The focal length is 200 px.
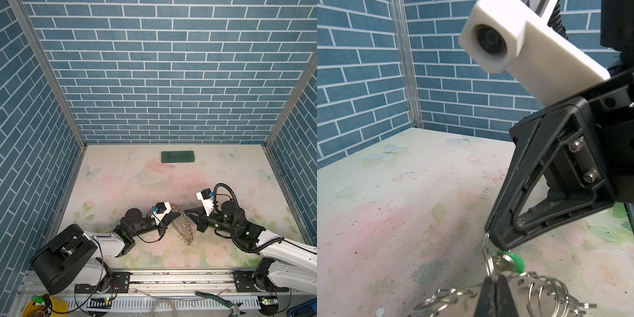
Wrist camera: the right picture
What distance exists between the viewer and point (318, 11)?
53.4cm

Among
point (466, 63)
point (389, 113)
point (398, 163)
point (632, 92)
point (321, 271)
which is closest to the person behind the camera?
point (632, 92)

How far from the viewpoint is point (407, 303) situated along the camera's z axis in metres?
0.240

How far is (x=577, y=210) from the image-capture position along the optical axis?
0.365 ft

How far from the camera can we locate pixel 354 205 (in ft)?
1.357

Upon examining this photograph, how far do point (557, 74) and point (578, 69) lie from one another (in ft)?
0.038

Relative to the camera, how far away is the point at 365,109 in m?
0.677

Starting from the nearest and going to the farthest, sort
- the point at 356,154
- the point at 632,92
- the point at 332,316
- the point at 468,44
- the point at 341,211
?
the point at 632,92
the point at 468,44
the point at 332,316
the point at 341,211
the point at 356,154

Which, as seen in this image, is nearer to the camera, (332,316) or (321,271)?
(332,316)

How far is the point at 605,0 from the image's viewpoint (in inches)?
5.33

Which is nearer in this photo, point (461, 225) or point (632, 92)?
point (632, 92)

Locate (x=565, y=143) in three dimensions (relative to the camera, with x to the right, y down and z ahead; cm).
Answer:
(4.9, -0.7, 10.4)

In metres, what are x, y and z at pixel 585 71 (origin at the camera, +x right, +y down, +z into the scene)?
(0.060, -0.044, 0.104)

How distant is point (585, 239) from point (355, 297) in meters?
0.332

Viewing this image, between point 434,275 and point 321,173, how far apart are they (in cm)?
43.0

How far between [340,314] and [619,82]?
33.6cm

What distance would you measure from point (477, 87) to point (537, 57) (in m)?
0.629

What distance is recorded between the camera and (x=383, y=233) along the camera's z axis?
13.45 inches

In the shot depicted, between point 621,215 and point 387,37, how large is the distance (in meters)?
0.825

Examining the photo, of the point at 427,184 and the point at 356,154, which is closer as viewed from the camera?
the point at 427,184

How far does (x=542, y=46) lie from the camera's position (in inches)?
4.21

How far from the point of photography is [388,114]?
0.761 metres

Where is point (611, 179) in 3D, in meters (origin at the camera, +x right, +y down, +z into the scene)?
(0.079, 0.012, 0.108)
